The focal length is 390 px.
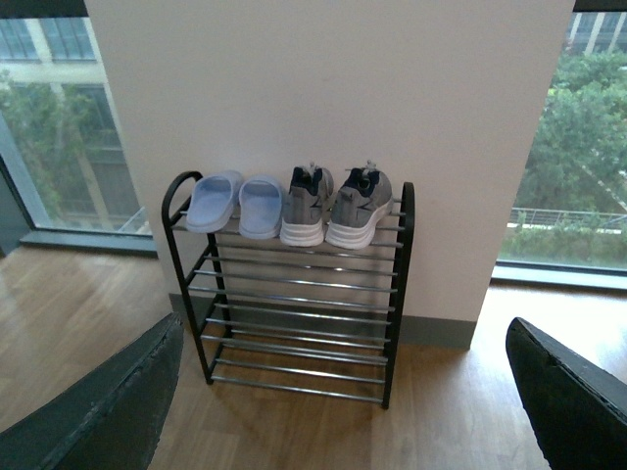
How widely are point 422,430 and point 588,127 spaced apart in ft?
2.930

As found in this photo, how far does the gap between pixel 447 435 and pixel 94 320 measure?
1.127m

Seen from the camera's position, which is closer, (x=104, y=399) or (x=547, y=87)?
(x=104, y=399)

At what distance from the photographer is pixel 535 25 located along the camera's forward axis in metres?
0.615

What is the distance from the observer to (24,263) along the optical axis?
5.154 ft

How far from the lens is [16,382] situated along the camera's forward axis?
1.098 m

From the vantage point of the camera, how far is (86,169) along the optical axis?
1517 mm

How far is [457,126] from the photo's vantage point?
2.348ft

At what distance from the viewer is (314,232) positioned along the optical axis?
2.356 feet

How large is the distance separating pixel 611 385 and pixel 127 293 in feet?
5.011

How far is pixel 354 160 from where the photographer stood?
0.774 m

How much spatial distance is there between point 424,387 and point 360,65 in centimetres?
76.6

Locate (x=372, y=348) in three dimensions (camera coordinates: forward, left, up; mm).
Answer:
(1046, -158, -291)

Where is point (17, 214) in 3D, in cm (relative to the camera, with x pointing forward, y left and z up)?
(165.6, 127.3, 10.6)

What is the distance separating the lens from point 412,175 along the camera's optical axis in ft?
2.544

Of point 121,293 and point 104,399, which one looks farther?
point 121,293

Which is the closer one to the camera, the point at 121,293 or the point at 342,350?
the point at 342,350
